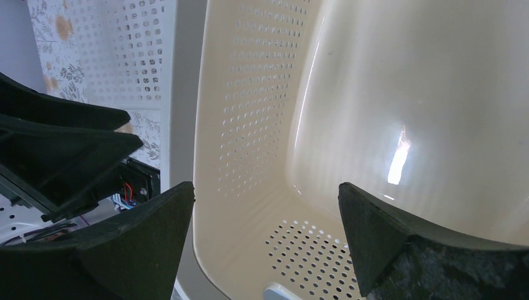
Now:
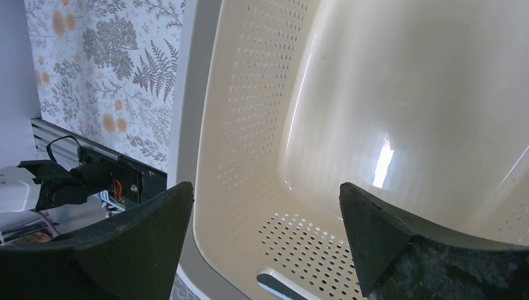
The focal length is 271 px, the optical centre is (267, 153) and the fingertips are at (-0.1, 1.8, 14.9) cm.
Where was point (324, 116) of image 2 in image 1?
[332, 115]
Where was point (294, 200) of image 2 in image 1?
[304, 206]
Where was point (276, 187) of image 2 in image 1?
[285, 192]
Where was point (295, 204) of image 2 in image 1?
[305, 210]
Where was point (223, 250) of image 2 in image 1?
[227, 265]
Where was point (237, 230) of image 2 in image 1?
[242, 242]
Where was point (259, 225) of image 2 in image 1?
[266, 235]
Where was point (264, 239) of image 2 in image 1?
[271, 250]
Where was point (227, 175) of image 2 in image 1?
[229, 176]
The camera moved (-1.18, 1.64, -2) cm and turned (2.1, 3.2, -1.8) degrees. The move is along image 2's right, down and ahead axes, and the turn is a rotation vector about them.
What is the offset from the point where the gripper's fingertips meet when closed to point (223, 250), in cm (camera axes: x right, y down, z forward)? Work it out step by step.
Match in image 1: (227, 265)
Lens distortion: small
Without the rotation = (227, 265) rotated by (-2.1, -3.2, 1.8) degrees = (207, 276)
Disparity in y = 276 − 250 = 26 px
Pixels from centre = 276 − 153 = 123 px
Depth = (focal length × move down − pixels from centre × move ahead) ÷ disparity = (271 × 1.64 − 123 × (-2)) ÷ 26 = (444.44 − (-246)) ÷ 26 = 690.44 ÷ 26 = 26.6 cm
Right of the camera = (x − centre x) × depth ÷ focal length = (223 − 267) × 26.6 ÷ 271 = -4.3 cm
Down from the camera = (y − centre y) × depth ÷ focal length = (250 − 153) × 26.6 ÷ 271 = 9.5 cm
Offset = (right, down, depth) − fingertips = (-4.3, 9.5, 26.6) − (-0.1, 1.8, 14.9) = (-4.2, 7.7, 11.7) cm
Between the fingers? no
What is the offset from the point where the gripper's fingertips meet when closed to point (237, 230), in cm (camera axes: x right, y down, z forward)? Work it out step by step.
Match in image 1: (242, 242)
Lens distortion: small
Without the rotation = (242, 242) rotated by (-2.1, -3.2, 1.8) degrees = (223, 253)
Disparity in y = 253 − 230 = 23 px
Pixels from centre = 253 − 153 = 100 px
Depth = (focal length × move down − pixels from centre × move ahead) ÷ disparity = (271 × 1.64 − 100 × (-2)) ÷ 23 = (444.44 − (-200)) ÷ 23 = 644.44 ÷ 23 = 28.0 cm
Right of the camera = (x − centre x) × depth ÷ focal length = (237 − 267) × 28.0 ÷ 271 = -3.1 cm
Down from the camera = (y − centre y) × depth ÷ focal length = (230 − 153) × 28.0 ÷ 271 = 8.0 cm
Offset = (right, down, depth) − fingertips = (-3.1, 8.0, 28.0) − (-0.1, 1.8, 14.9) = (-3.0, 6.2, 13.1) cm
Between the fingers? no
